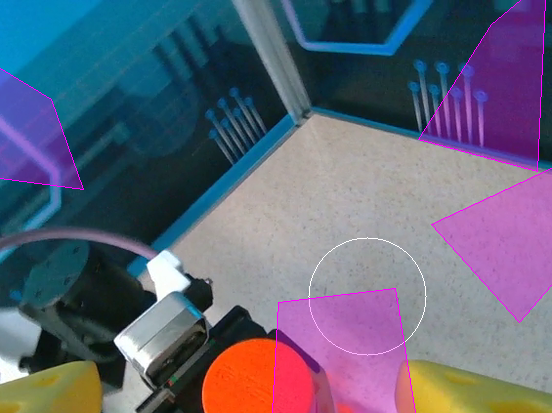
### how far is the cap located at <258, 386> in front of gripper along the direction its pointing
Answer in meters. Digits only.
0.053

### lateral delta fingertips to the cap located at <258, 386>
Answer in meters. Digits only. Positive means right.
0.006

